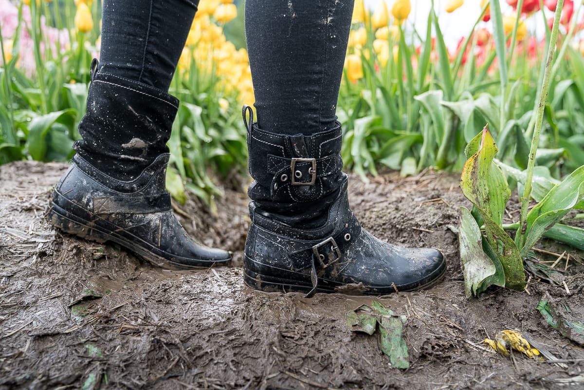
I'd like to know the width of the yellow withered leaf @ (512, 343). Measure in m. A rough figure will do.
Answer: 0.03
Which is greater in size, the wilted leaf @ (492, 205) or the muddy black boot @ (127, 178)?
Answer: muddy black boot
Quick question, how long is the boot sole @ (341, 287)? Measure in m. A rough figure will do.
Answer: 0.26
